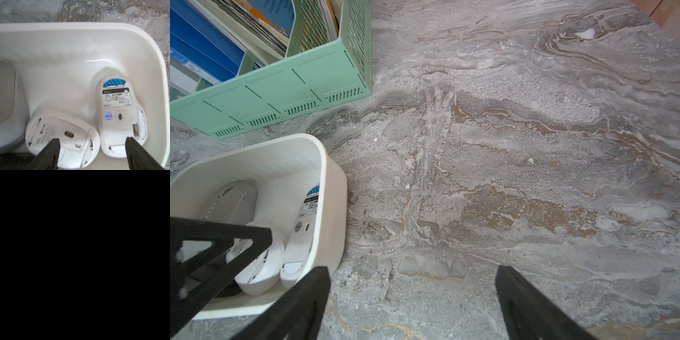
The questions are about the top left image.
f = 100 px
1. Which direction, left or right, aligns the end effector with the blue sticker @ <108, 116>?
right
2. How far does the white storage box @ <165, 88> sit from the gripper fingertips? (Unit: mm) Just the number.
90
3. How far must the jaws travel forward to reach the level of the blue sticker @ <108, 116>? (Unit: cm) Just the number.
3.5
